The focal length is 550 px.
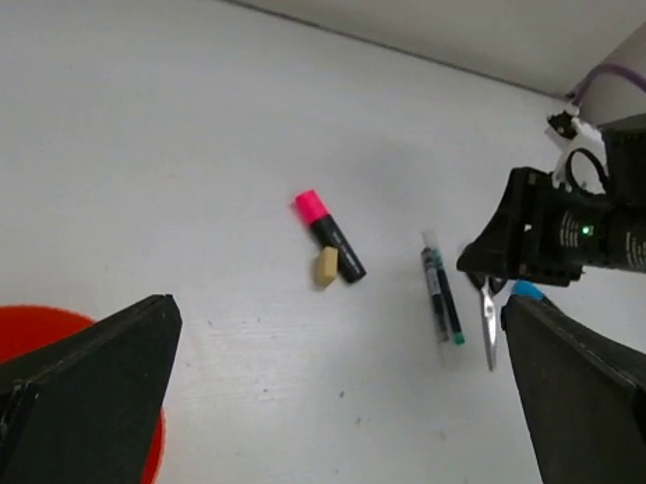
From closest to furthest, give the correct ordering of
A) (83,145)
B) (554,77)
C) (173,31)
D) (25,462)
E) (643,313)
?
(25,462) < (83,145) < (173,31) < (643,313) < (554,77)

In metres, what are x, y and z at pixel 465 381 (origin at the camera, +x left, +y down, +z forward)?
(-0.145, 0.142, 0.546)

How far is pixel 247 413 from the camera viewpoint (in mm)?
439

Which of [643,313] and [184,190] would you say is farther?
[643,313]

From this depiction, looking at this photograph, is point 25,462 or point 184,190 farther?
point 184,190

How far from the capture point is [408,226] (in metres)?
0.622

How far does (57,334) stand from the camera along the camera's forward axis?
1.088 ft

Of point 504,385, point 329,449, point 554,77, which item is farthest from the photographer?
point 554,77

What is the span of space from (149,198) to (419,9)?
0.488m

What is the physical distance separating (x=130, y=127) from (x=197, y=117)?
0.070m

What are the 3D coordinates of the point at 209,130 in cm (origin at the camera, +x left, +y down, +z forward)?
(11.4, -11.4, 56.7)

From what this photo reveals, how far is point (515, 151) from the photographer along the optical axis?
0.803 m

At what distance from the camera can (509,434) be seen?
1.760 ft

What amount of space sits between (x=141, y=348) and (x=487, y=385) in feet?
1.621

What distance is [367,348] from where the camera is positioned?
0.517 m

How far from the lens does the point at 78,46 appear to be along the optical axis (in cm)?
55.0

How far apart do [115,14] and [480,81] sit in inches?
21.38

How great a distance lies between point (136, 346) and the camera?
125 millimetres

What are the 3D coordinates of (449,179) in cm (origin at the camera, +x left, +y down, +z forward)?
(-16.5, -8.1, 69.9)

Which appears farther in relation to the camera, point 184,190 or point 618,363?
point 184,190

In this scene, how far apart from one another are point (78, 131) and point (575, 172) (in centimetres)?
44.4

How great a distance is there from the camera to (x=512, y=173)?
47.5 cm

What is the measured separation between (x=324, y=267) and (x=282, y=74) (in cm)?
26.8
